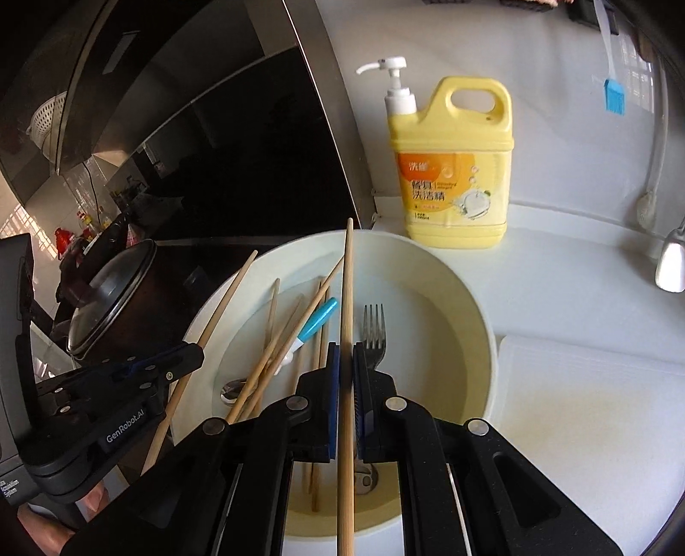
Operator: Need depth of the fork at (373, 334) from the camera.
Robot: 248 mm.
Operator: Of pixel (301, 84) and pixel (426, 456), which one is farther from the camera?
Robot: Pixel (301, 84).
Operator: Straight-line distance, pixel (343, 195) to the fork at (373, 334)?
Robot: 192 mm.
